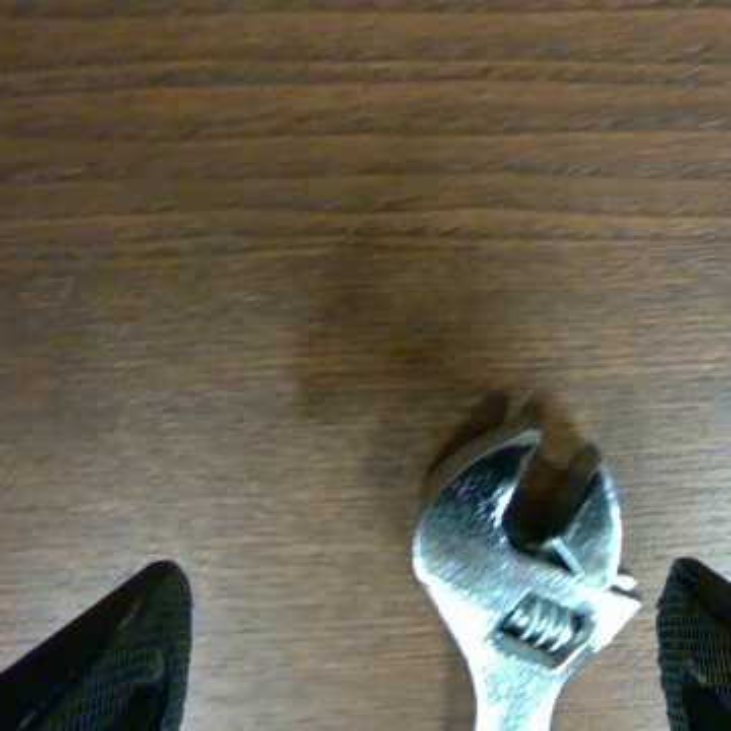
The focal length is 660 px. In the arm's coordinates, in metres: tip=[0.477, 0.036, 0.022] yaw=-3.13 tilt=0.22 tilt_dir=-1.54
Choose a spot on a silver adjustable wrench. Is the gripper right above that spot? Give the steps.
Silver adjustable wrench: pixel (535, 602)
Spot straight below the gripper: (436, 534)
Gap right in the picture ≈ 0.018 m
Gap up in the picture ≈ -0.014 m
Picture right, in the arm's axes = (cos(yaw), sin(yaw)) = (cos(-3.13), sin(-3.13)) = (-1.000, -0.012)
Picture up, in the arm's axes = (-sin(yaw), cos(yaw)) = (0.012, -1.000)
Move = gap right · picture right + gap up · picture up = 0.018 · (-1.000, -0.012) + (-0.014) · (0.012, -1.000) = (-0.018, 0.014) m
Target = tip + move = (0.477, 0.036) + (-0.018, 0.014) = (0.459, 0.050) m
Length of the move = √((-0.018)² + 0.014²) = 0.023 m
Lined up (within 0.02 m)? 0.023 ≥ 0.02, so no
